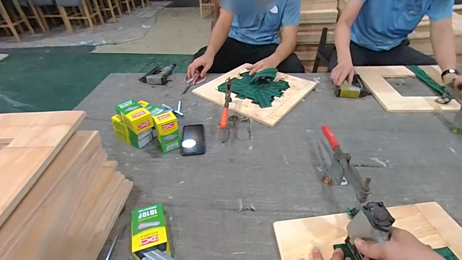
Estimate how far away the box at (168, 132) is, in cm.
81.4
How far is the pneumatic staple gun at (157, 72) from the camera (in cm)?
128.5
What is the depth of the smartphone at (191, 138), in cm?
88.2
